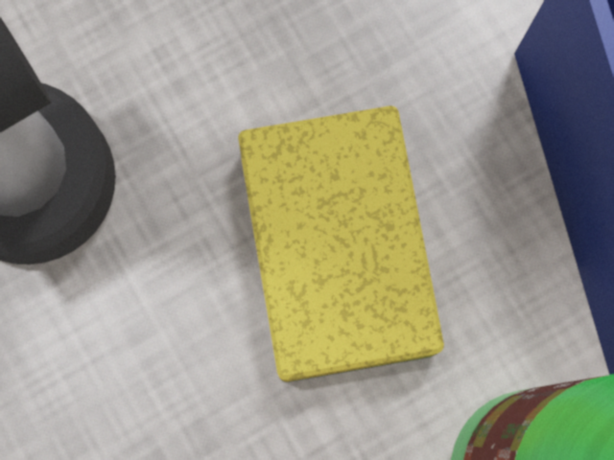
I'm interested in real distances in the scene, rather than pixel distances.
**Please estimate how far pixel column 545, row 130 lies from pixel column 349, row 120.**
3.7 inches

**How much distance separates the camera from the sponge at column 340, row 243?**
19.1 inches

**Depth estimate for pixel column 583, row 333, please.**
20.2 inches

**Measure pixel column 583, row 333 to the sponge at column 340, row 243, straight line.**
4.9 inches

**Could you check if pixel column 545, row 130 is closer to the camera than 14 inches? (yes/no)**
no

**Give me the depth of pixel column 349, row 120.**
19.5 inches

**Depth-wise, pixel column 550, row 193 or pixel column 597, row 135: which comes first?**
pixel column 597, row 135

